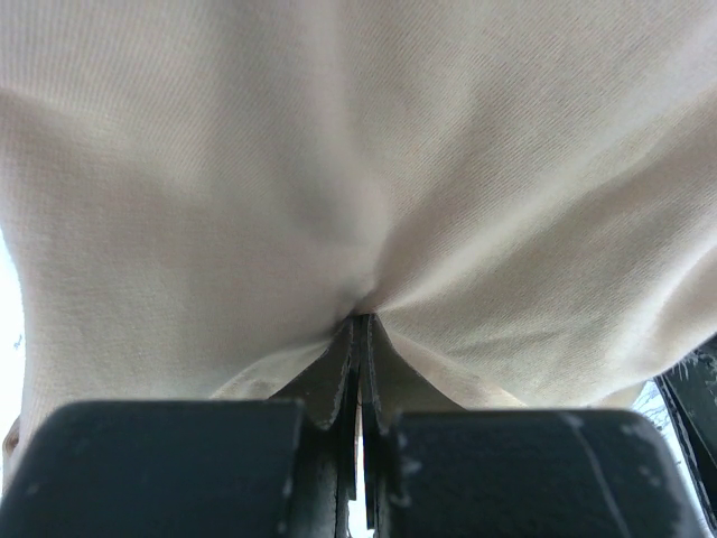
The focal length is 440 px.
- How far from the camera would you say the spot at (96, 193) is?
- 11.9 cm
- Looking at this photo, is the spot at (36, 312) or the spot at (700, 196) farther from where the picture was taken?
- The spot at (700, 196)
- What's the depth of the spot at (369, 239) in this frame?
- 14.6 cm
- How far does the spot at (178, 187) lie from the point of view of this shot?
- 12.4 cm
